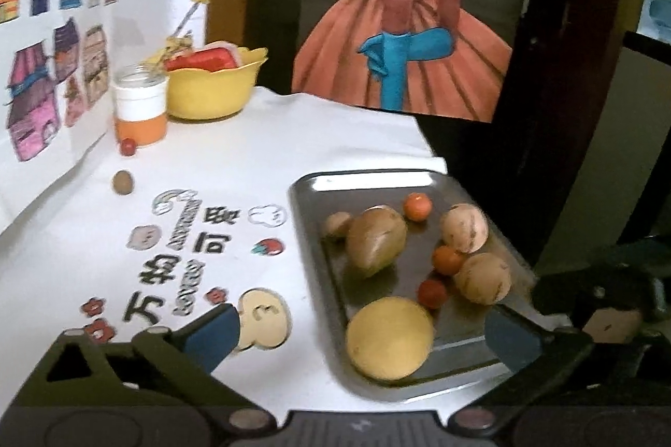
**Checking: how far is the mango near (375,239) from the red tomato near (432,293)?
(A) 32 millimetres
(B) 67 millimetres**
(B) 67 millimetres

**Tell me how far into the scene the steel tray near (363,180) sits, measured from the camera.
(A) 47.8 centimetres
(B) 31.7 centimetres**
(A) 47.8 centimetres

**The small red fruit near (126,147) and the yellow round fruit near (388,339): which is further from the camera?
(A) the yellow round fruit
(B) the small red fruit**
(B) the small red fruit

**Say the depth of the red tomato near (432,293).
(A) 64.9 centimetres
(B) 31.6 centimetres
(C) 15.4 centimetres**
(B) 31.6 centimetres

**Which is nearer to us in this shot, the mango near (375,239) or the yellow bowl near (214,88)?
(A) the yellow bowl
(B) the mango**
(B) the mango

